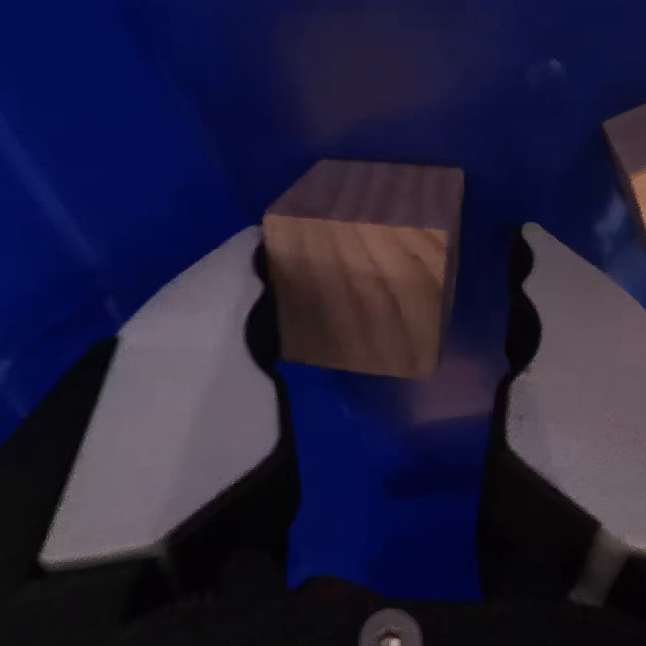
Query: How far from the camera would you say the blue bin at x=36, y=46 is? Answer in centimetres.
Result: around 11.8 centimetres
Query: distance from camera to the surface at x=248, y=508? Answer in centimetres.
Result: around 7.1 centimetres
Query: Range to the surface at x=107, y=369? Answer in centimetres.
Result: around 9.1 centimetres
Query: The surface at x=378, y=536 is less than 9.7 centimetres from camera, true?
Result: no
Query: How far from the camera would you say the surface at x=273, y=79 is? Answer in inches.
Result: around 5.3 inches
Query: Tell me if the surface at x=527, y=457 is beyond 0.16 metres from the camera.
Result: no
